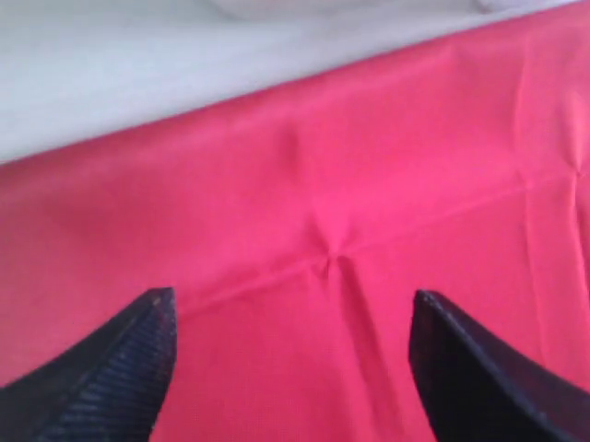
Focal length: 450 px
Could you work out how far sideways the hand needs to shift to line up with the cloth at 313,184? [cm]
right by 1.2
Does the TCP fall short of the cloth at 313,184 after 46cm along its heading?
No
